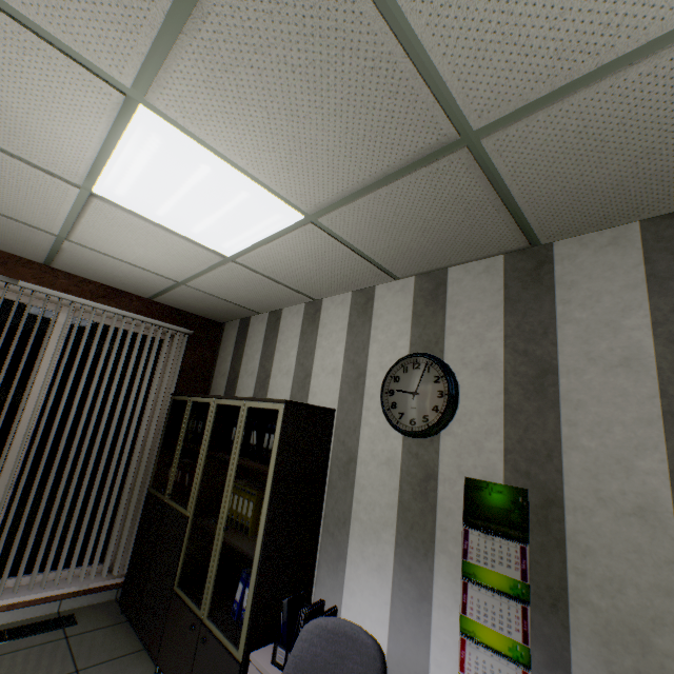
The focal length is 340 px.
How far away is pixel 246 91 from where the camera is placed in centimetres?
132

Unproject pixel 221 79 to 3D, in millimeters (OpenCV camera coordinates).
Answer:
(-442, -987, 1292)

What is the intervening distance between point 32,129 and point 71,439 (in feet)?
10.6

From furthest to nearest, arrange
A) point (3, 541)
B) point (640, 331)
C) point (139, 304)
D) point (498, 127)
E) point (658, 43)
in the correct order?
point (139, 304) > point (3, 541) > point (640, 331) > point (498, 127) > point (658, 43)

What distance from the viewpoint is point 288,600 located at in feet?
6.88

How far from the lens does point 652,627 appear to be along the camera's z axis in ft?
4.45

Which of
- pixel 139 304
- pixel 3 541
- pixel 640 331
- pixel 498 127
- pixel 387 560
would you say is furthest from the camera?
pixel 139 304

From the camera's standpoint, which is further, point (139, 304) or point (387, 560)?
point (139, 304)

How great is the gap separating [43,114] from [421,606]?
323cm

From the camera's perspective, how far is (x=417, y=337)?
250cm

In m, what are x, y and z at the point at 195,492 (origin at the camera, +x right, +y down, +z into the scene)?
(-1.26, 1.38, 3.00)

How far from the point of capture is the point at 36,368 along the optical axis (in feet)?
10.7

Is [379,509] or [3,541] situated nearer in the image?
[379,509]

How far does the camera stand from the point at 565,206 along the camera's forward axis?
1712mm

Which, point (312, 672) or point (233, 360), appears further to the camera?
point (233, 360)

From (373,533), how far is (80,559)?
3432 millimetres

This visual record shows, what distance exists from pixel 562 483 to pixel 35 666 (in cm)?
403

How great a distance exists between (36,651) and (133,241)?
11.3ft

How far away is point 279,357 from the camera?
3648mm

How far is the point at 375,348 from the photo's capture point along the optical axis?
2756 millimetres

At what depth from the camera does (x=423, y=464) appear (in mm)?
2199

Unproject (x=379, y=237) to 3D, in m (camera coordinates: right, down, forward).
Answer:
(0.28, -0.65, 2.19)

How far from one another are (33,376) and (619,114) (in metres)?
4.59
